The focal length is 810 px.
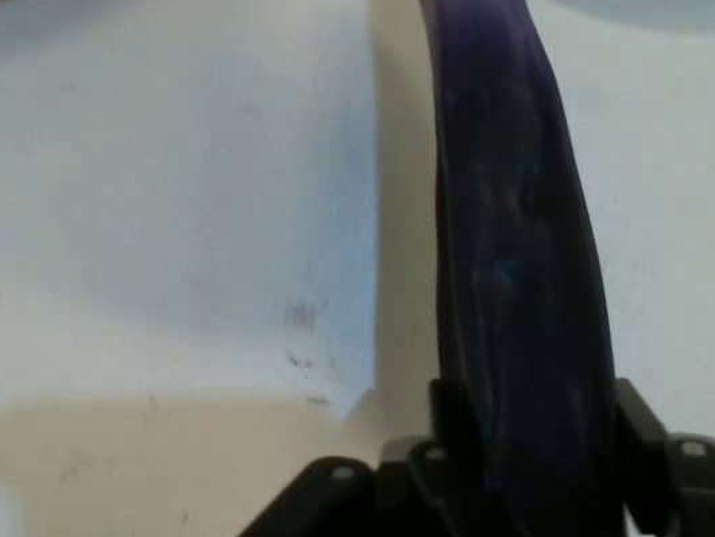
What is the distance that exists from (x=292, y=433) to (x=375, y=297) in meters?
0.047

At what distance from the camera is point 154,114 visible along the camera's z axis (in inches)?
9.80

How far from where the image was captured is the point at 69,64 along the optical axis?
0.249m

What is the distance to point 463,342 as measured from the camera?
0.156 metres

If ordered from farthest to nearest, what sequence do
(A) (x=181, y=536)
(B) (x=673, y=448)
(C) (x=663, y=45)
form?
(C) (x=663, y=45) → (A) (x=181, y=536) → (B) (x=673, y=448)

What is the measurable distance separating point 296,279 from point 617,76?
12.2 centimetres

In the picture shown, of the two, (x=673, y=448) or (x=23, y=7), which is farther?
(x=23, y=7)

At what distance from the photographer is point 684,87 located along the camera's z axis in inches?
10.36

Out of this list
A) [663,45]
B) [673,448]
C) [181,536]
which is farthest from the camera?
[663,45]

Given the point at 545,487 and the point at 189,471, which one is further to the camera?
the point at 189,471

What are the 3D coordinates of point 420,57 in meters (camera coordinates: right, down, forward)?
(0.020, -0.066, 0.258)

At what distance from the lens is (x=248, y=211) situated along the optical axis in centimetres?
24.7

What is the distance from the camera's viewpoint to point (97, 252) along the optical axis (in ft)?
0.796

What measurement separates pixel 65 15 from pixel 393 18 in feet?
0.324

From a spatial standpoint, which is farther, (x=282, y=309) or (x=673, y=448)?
(x=282, y=309)

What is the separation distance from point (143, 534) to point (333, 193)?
0.113 m

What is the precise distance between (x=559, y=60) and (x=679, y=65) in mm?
40

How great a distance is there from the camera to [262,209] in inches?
9.74

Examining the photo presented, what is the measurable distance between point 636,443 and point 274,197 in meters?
0.139

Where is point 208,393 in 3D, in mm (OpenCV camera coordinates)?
(-43, 37, 240)

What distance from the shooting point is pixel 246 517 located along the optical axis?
0.776 feet

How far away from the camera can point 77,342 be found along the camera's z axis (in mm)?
239

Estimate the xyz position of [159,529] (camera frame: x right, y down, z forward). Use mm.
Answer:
(-56, 74, 234)
